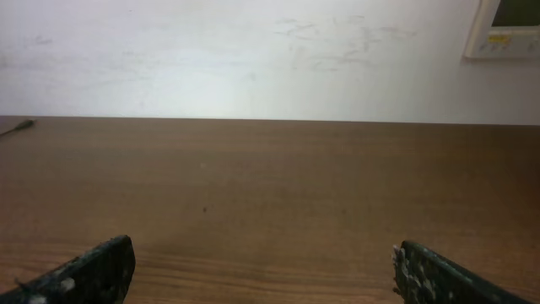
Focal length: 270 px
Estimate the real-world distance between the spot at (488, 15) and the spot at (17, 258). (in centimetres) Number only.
78.7

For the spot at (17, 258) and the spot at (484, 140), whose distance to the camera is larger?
spot at (484, 140)

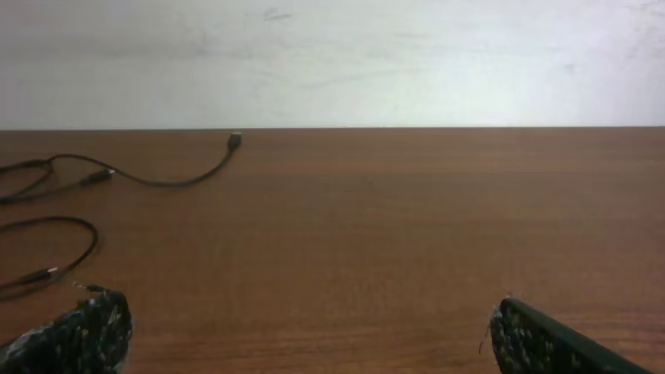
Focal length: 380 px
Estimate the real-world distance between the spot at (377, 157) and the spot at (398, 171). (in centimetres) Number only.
4.7

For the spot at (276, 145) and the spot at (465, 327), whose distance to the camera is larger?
spot at (276, 145)

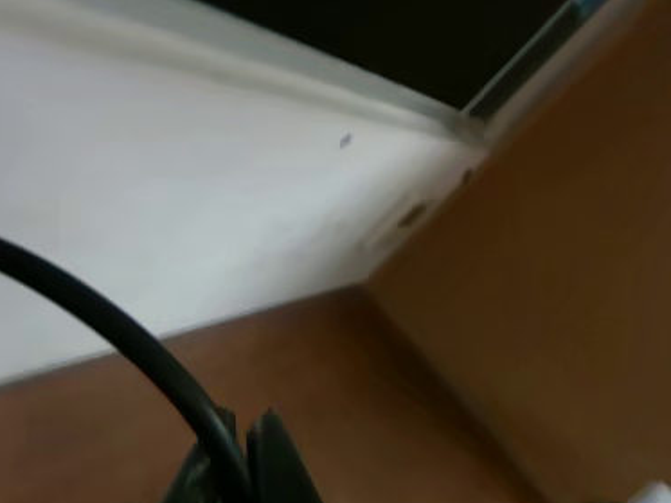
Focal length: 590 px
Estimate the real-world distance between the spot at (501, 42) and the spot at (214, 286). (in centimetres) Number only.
57.8

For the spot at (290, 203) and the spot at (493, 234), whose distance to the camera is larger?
spot at (493, 234)

